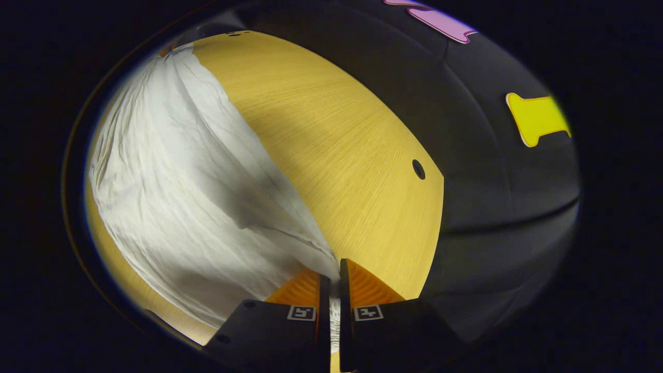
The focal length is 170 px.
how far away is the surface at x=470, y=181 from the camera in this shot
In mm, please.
Roughly 400 millimeters.

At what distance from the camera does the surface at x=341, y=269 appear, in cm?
Roughly 11.7 centimeters.

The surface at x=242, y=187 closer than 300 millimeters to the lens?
Yes.

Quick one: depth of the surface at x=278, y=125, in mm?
Roughly 197 millimeters.

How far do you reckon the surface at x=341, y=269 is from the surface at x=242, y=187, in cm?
Roughly 11.3 centimeters.

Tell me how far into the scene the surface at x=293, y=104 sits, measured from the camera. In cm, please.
Roughly 22.9 centimeters.

